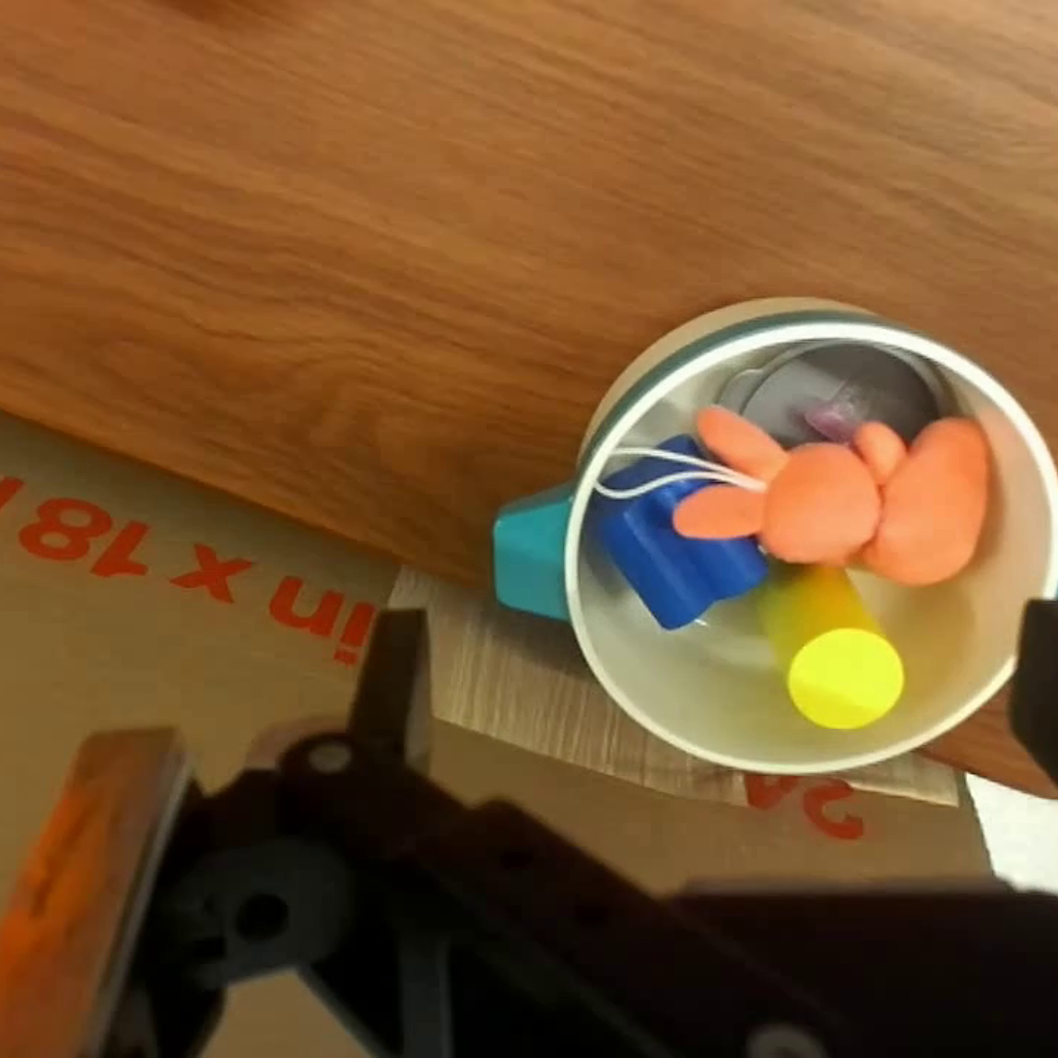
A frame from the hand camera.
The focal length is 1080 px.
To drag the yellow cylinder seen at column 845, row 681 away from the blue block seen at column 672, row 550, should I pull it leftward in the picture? no
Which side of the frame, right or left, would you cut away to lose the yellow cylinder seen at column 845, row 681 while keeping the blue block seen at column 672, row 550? right
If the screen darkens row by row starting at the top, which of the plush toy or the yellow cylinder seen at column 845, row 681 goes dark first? the plush toy
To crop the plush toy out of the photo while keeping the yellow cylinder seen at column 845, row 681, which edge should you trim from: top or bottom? top
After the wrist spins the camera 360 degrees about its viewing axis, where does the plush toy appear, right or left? right
